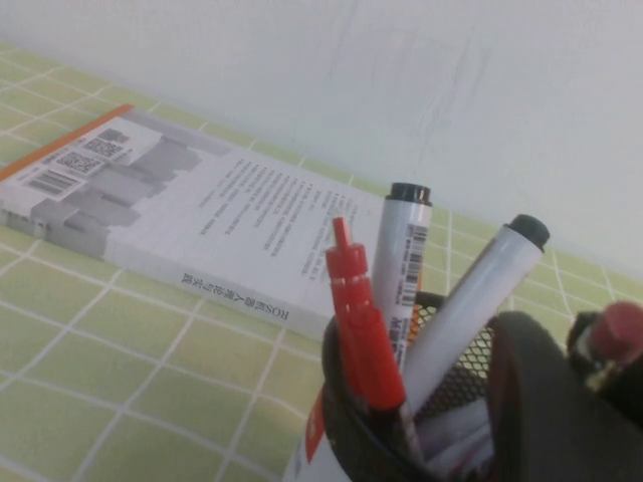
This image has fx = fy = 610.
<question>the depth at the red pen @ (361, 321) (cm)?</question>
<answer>Approx. 16.1 centimeters</answer>
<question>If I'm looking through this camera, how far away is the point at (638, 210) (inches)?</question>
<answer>Approx. 20.9 inches</answer>
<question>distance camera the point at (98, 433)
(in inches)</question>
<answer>Approx. 9.7 inches</answer>
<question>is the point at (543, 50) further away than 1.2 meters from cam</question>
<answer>No</answer>
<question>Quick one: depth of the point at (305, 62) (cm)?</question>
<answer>Approx. 53.3 centimeters</answer>
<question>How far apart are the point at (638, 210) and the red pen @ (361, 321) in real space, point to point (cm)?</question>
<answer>Approx. 46.0 centimeters</answer>
